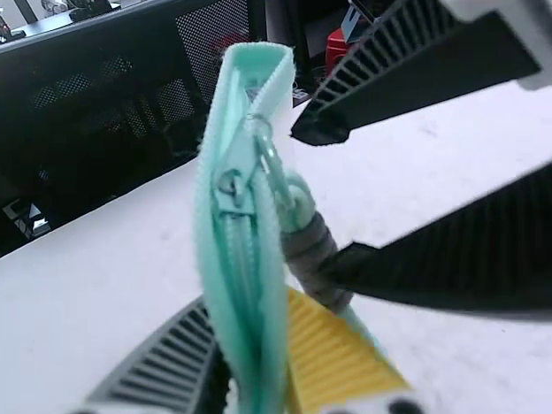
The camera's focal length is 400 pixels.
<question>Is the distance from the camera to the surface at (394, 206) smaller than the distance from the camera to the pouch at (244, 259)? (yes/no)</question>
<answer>No.</answer>
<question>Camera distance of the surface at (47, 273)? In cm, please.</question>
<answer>40.4 cm.</answer>
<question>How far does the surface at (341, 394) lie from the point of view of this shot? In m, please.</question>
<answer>0.081 m.</answer>
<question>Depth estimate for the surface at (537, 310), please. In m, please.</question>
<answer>0.063 m.</answer>
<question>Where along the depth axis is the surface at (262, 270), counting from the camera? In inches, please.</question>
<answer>3.6 in.</answer>
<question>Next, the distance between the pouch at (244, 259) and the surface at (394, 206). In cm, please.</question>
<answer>29.4 cm.</answer>
